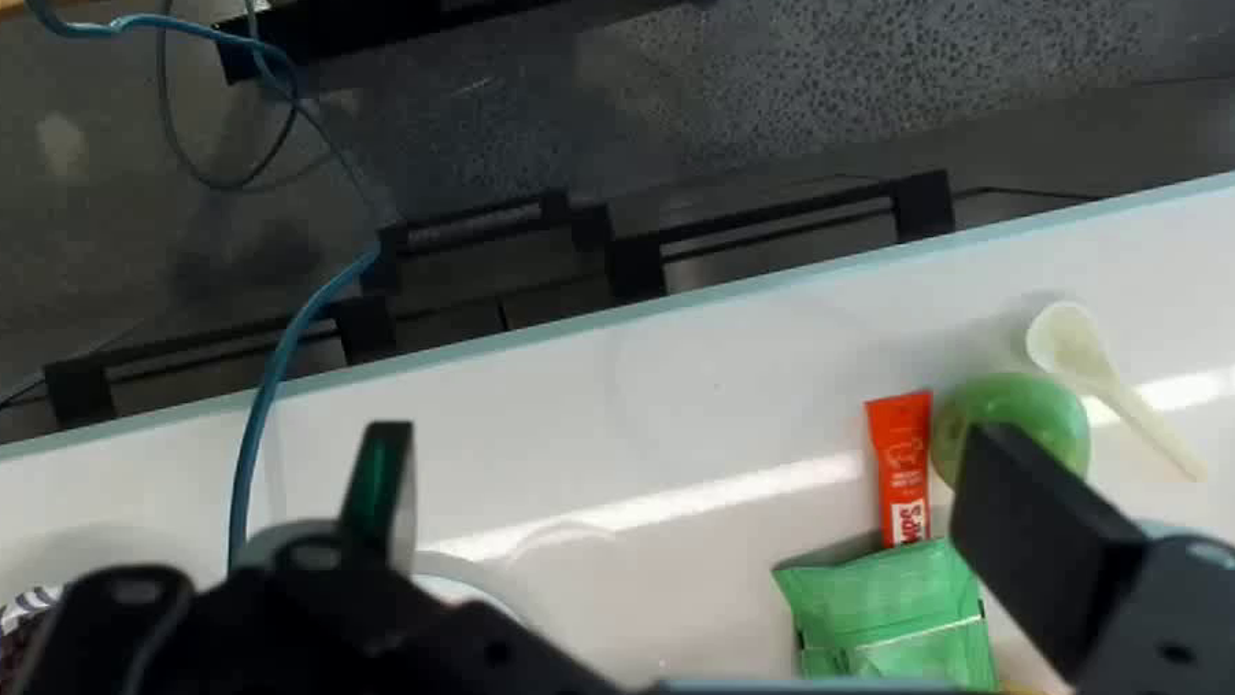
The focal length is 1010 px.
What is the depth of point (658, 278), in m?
0.647
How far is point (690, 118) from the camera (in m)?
1.320
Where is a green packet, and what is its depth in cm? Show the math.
Pixel: (888, 610)
Edge pixels: (799, 645), (982, 611)
Apparent size = √((982 − 799)² + (645 − 611)²) = 186 px
Real size ≈ 9.5 cm
Distance from the camera = focal length × real size ÷ apparent size = 1010 × 9.5 ÷ 186 = 51.6 cm
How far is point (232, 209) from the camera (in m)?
1.317
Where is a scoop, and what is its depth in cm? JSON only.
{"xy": [1065, 346], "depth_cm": 51.9}
